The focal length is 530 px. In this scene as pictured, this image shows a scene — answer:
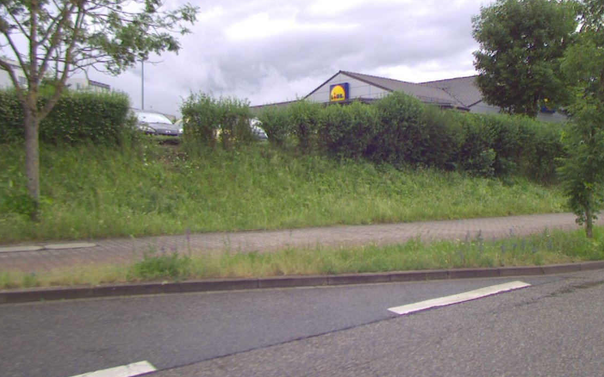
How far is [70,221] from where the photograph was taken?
10778 millimetres

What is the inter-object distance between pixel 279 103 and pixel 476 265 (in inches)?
448

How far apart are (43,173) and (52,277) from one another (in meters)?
7.51

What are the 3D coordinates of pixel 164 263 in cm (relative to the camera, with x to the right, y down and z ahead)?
(-182, 96, 731)

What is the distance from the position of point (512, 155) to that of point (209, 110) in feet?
51.6

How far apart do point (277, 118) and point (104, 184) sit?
21.3 feet

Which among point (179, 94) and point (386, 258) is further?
point (179, 94)

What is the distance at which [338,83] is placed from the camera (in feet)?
137

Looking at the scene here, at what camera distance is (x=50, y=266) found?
7084mm

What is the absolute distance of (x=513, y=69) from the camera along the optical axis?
31.3 m

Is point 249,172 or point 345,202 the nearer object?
point 345,202

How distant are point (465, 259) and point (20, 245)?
762cm

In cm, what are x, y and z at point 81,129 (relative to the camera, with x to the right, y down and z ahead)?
(-586, -152, 1476)

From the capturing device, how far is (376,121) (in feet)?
66.1

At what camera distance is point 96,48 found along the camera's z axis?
35.2ft

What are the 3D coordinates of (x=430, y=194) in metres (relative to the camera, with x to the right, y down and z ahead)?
(4.75, 0.22, 19.41)

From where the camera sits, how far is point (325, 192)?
17.3 m

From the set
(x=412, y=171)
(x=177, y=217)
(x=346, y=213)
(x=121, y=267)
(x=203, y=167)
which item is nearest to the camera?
(x=121, y=267)

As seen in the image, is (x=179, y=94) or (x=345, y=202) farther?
(x=179, y=94)

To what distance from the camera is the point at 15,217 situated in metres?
10.3

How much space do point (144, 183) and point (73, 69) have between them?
10.7 feet

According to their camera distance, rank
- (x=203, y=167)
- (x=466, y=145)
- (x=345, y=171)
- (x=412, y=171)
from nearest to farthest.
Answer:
(x=203, y=167) → (x=345, y=171) → (x=412, y=171) → (x=466, y=145)

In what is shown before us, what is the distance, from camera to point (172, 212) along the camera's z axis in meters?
13.5
